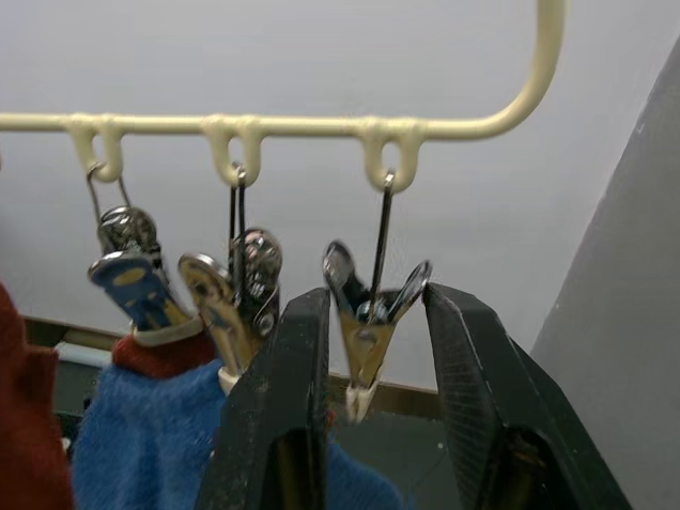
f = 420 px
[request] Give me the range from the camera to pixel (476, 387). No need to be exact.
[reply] About 3 inches.
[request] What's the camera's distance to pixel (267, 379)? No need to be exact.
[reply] 3 inches.
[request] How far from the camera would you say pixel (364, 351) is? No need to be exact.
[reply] It's roughly 5 inches from the lens.
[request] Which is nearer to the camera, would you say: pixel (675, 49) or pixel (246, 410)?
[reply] Pixel (246, 410) is nearer.
